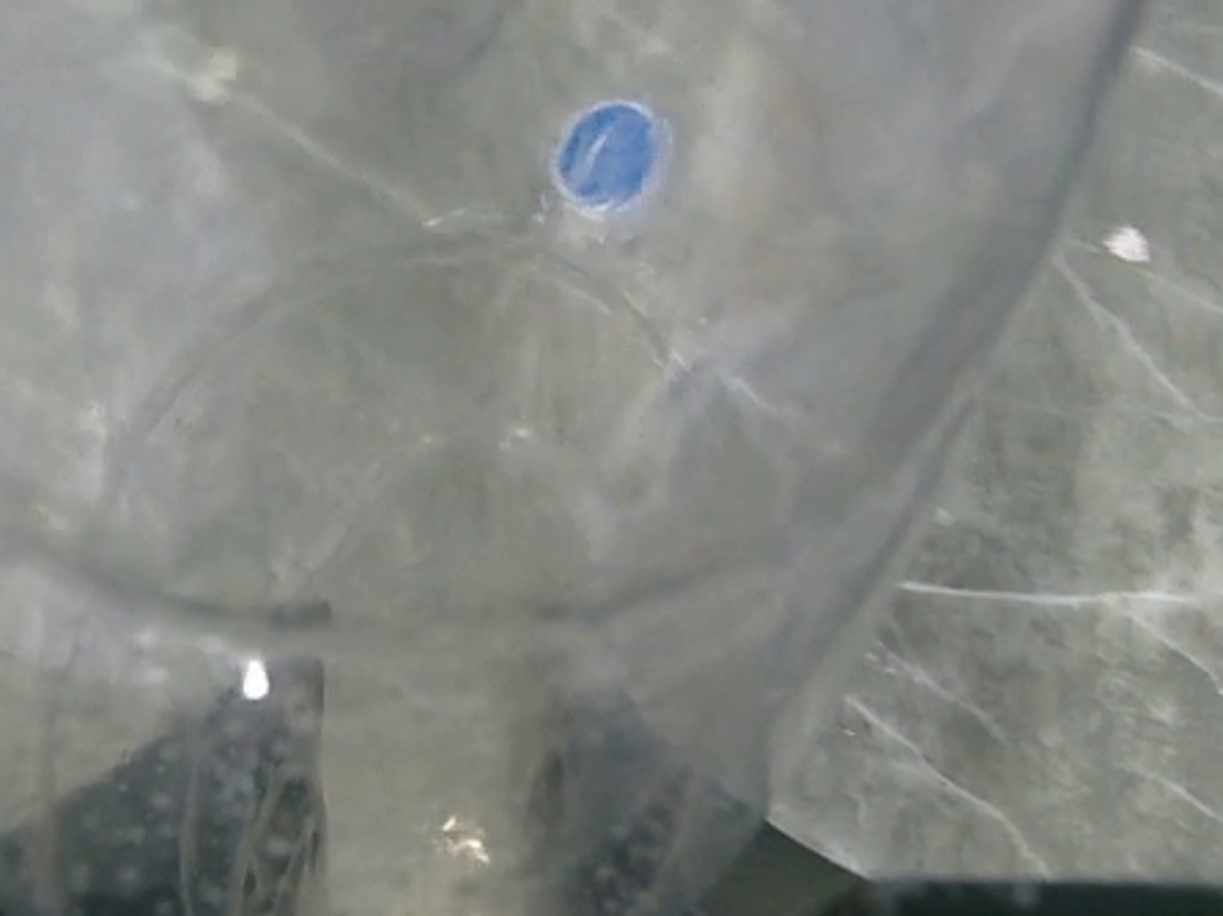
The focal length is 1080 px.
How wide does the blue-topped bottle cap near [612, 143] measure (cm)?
about 2.8 centimetres
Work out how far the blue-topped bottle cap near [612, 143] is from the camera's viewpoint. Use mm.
about 287 millimetres
